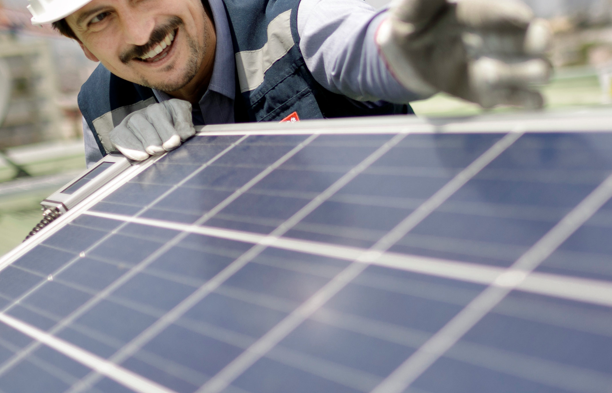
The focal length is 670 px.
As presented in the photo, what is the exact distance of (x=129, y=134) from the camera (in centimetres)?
346

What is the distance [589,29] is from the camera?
70.8 meters

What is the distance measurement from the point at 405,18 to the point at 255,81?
1.98 m

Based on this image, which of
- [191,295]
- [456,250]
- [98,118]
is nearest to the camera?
[456,250]

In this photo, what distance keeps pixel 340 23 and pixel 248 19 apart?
33.5 inches

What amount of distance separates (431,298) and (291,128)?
52.2 inches

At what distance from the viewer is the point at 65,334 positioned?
83.3 inches

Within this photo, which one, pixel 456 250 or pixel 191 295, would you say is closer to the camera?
pixel 456 250

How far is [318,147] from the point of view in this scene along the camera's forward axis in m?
2.36

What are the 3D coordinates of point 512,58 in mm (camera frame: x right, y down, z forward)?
(560, -376, 1767)

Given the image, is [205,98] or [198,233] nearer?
[198,233]

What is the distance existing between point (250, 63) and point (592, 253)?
9.21ft

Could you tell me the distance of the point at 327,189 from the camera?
6.79 feet

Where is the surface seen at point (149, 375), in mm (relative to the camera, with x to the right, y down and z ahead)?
(-385, 445, 1738)

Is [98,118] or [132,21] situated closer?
[132,21]

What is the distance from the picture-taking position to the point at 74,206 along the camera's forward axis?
3.22 m

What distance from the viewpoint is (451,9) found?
74.5 inches

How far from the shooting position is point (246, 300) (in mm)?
1802

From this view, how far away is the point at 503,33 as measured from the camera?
1.72 m

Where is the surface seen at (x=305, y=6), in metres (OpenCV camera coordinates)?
(0.00, -1.00, 3.52)

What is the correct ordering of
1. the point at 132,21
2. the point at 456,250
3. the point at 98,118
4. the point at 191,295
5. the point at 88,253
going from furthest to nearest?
1. the point at 98,118
2. the point at 132,21
3. the point at 88,253
4. the point at 191,295
5. the point at 456,250

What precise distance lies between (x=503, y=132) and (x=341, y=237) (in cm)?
52

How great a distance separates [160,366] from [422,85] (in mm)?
1135
